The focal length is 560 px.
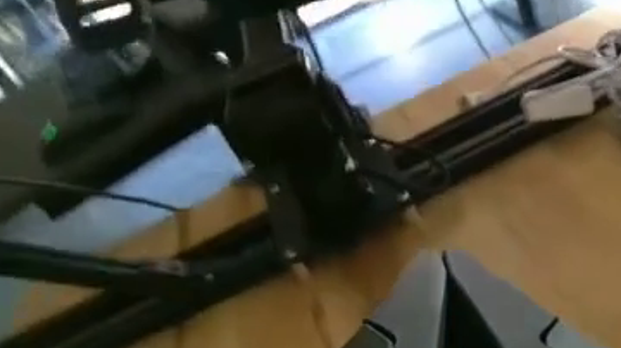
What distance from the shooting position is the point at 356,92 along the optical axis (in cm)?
265.7

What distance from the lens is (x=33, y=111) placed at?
95.0 cm

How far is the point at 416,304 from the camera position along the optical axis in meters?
0.076

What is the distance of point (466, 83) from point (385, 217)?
21.8 centimetres

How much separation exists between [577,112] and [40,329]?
529 millimetres

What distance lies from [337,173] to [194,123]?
0.341 meters

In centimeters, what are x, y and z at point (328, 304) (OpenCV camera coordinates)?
(1.6, 10.3, 44.3)

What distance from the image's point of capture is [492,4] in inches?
109.97

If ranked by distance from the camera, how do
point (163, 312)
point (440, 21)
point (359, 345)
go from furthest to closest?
point (440, 21) → point (163, 312) → point (359, 345)

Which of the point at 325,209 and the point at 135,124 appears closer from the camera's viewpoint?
the point at 325,209

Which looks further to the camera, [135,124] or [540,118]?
[135,124]

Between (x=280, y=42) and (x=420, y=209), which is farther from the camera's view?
(x=420, y=209)

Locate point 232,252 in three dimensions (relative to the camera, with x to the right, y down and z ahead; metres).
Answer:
(-0.068, 0.071, 0.518)

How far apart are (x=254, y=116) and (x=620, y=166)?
0.953ft

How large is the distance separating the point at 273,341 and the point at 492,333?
0.390 m

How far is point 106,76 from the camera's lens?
0.887 meters

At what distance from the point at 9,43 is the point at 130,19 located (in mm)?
3456

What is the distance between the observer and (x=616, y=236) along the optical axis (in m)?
0.365

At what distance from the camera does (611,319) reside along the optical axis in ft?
1.048

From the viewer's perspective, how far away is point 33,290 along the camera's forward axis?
2.132 feet

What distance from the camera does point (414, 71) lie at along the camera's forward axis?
2.587 meters

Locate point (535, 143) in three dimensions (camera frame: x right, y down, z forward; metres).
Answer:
(0.205, -0.027, 0.482)

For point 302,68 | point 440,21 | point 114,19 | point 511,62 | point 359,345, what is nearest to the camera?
point 359,345
